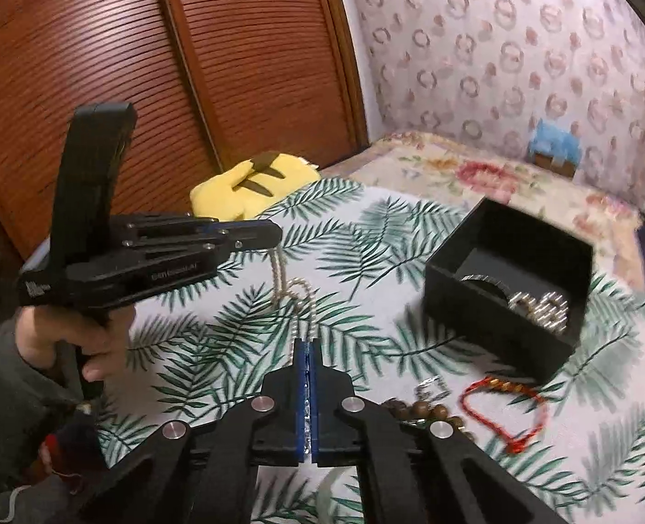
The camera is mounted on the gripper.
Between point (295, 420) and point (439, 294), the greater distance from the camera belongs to point (439, 294).
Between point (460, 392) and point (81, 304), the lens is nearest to point (81, 304).
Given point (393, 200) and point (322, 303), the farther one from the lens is point (393, 200).
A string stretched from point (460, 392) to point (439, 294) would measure 75 mm.
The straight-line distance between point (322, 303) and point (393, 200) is 192 mm.
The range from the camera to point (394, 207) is 359 mm.
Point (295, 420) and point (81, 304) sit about 115 mm from each other.
